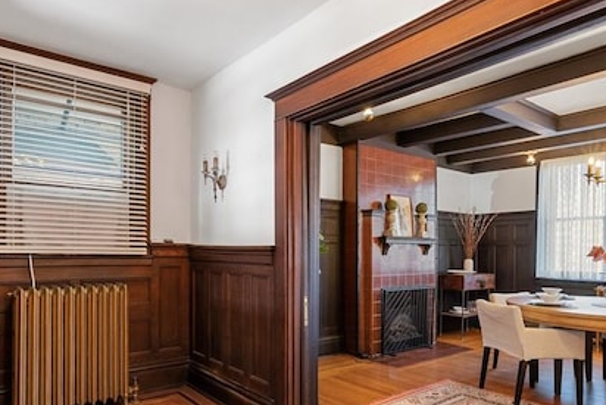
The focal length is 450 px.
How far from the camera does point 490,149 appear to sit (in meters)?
6.55

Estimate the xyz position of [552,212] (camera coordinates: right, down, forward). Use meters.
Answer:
(3.58, 0.18, 6.75)

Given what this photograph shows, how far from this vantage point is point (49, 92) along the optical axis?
3322 mm

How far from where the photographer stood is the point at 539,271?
6770 millimetres

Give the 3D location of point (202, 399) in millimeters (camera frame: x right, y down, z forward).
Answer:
(-811, 1589, 3447)

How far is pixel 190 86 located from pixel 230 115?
0.70 m

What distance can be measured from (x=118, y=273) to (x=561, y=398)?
3782 mm

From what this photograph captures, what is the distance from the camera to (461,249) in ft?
24.1

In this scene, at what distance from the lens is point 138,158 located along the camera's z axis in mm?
3750

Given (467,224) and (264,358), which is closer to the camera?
(264,358)

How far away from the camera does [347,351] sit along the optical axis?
5.24 meters

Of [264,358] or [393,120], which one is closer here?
[264,358]

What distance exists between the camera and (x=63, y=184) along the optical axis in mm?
3310

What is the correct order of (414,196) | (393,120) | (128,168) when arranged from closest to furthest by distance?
(128,168), (393,120), (414,196)

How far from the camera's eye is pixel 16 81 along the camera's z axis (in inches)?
125

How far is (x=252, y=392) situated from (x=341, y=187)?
9.75 ft

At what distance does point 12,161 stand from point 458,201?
628 centimetres

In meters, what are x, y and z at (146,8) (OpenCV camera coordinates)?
(-0.95, -1.17, 2.76)

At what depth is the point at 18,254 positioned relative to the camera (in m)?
3.07

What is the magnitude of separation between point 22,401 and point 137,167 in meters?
1.93

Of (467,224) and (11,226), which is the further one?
(467,224)

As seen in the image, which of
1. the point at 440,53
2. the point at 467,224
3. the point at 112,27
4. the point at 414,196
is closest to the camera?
the point at 440,53

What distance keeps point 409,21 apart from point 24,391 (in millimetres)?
3220
